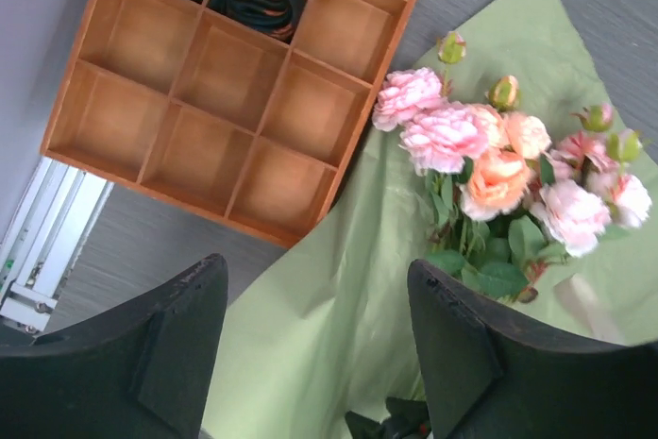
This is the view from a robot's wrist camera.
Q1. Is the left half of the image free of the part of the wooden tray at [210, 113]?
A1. no

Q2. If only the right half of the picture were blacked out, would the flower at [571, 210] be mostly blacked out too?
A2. yes

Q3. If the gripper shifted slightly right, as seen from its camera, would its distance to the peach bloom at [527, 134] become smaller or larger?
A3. smaller

